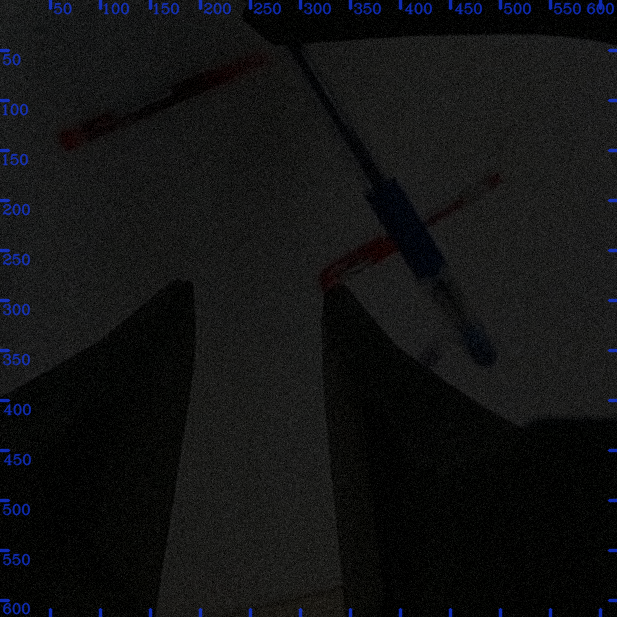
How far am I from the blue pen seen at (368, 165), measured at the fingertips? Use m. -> 0.063 m
